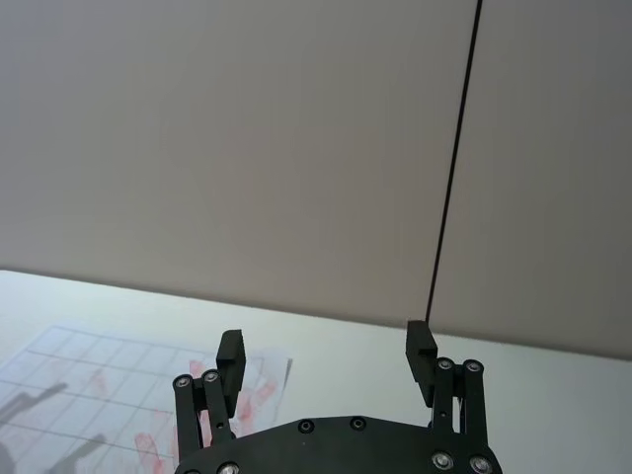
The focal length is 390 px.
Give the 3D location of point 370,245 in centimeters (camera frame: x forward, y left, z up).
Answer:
(45.2, -6.1, -1.0)

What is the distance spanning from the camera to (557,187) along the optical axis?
0.39m

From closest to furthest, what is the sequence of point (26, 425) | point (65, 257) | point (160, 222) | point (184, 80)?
point (26, 425) → point (184, 80) → point (160, 222) → point (65, 257)

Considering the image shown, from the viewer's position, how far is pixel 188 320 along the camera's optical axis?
47.9 centimetres

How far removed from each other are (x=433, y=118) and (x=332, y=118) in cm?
10.3

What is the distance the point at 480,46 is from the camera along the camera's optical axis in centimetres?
36.2

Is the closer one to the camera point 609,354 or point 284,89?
point 284,89

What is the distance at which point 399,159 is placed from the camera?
0.41 m

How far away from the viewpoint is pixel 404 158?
1.346 feet

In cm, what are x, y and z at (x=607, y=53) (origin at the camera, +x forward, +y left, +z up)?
(34.6, -26.1, 16.5)

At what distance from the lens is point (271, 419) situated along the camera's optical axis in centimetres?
36.4

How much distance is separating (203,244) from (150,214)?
7.8 cm

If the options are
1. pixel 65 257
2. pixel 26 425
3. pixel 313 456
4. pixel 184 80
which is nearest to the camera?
pixel 313 456

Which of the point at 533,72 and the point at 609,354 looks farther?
the point at 609,354

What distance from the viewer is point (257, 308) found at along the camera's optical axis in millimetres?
510

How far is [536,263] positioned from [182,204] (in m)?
0.42

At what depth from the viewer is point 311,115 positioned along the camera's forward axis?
1.351 feet

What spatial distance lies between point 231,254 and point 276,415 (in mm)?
204

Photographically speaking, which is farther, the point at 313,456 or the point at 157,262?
the point at 157,262

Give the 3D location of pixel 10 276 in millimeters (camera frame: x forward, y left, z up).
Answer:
(541, 434, -55)

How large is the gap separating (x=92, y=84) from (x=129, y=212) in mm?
155

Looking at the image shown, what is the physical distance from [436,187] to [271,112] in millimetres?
196

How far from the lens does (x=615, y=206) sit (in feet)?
1.28
